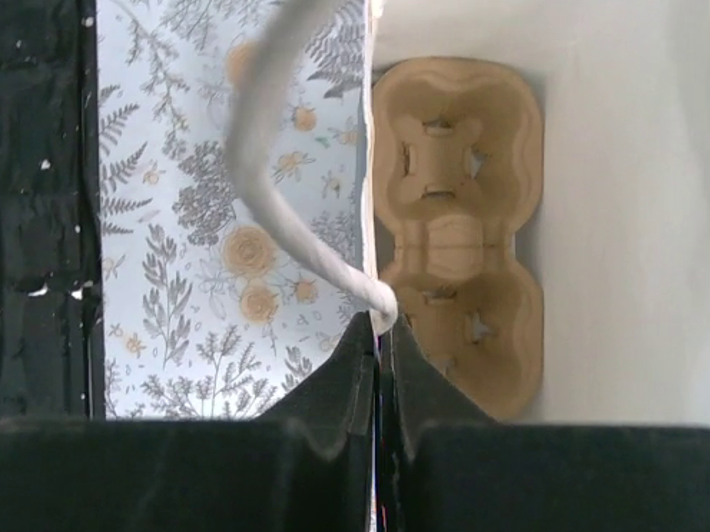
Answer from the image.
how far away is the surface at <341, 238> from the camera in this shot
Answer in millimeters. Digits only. 466
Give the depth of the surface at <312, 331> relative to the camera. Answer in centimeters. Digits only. 46.4
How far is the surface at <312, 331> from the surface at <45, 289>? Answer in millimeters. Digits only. 202
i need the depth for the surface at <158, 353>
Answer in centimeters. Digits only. 44.2
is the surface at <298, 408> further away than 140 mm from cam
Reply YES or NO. NO
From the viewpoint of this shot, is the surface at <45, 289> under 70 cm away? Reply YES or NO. YES
